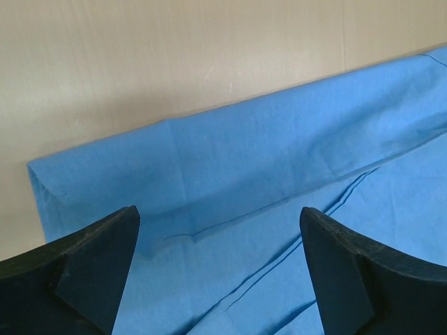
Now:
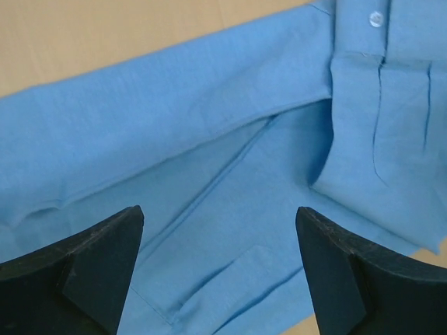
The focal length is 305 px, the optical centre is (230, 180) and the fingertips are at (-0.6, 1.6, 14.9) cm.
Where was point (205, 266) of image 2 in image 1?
[295, 300]
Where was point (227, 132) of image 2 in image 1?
[352, 176]
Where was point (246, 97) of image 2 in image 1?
[369, 142]
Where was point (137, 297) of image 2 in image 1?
[232, 325]
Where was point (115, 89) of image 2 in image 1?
[244, 127]
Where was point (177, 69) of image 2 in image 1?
[302, 111]
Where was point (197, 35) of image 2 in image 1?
[322, 76]
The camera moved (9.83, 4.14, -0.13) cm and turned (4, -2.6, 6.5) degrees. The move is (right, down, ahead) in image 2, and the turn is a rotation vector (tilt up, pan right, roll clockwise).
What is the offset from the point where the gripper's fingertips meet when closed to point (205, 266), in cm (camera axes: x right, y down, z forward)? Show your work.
In image 1: (295, 300)
Lens distortion: small
Corrected for the turn = (295, 300) rotated by (-4, 2.6, -6.5) degrees = (327, 318)
Shift in x = 327 - 205 = 122 px
Pixels from centre = 327 - 230 = 97 px
Depth = (focal length * move right - pixels from centre * move ahead) / shift = (305 * 9.83 - 97 * (-0.13)) / 122 = (2998.15 - (-12.61)) / 122 = 3010.76 / 122 = 24.7 cm
Right of the camera = (x - centre x) * depth / focal length = (205 - 230) * 24.7 / 305 = -2.0 cm
Down from the camera = (y - centre y) * depth / focal length = (266 - 180) * 24.7 / 305 = 7.0 cm
From the fingertips = (right, down, depth) - fingertips = (-2.0, 7.0, 24.7) - (-0.6, 1.6, 14.9) = (-1.4, 5.4, 9.8) cm
Would the fingertips close on that exact spot? no
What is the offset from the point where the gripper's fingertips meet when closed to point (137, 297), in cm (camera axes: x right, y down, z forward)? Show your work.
In image 1: (232, 325)
Lens distortion: small
Corrected for the turn = (232, 325) rotated by (-4, 2.6, -6.5) degrees = (264, 350)
Shift in x = 264 - 137 = 127 px
Pixels from centre = 264 - 230 = 34 px
Depth = (focal length * move right - pixels from centre * move ahead) / shift = (305 * 9.83 - 34 * (-0.13)) / 127 = (2998.15 - (-4.42)) / 127 = 3002.57 / 127 = 23.6 cm
Right of the camera = (x - centre x) * depth / focal length = (137 - 230) * 23.6 / 305 = -7.2 cm
Down from the camera = (y - centre y) * depth / focal length = (297 - 180) * 23.6 / 305 = 9.1 cm
From the fingertips = (right, down, depth) - fingertips = (-7.2, 9.1, 23.6) - (-0.6, 1.6, 14.9) = (-6.6, 7.5, 8.7) cm
Would the fingertips close on that exact spot? no
